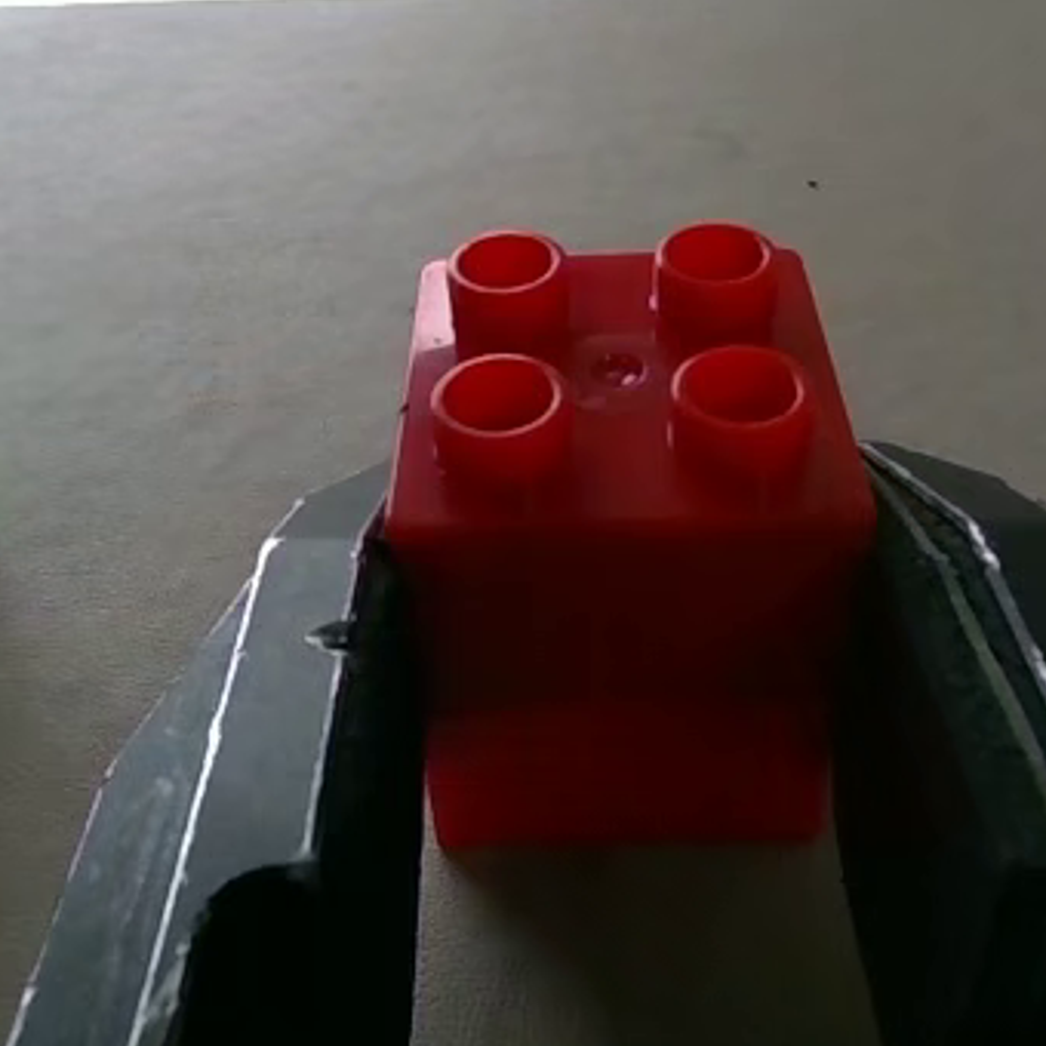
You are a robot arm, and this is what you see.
(1) Sanity check: how long is the red cube really?
Solution: 4.5 centimeters.
(2) In this image, is the red cube narrower than 1.8 centimeters? Answer yes or no.
Solution: No.
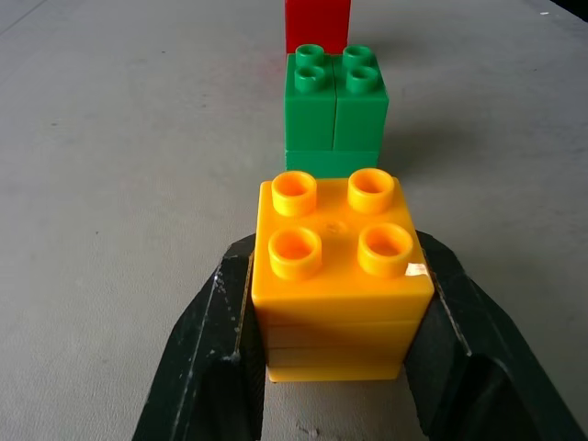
(3) Sanity check: how long is the green cube at (309,96) really?
Solution: 3.6 centimeters.
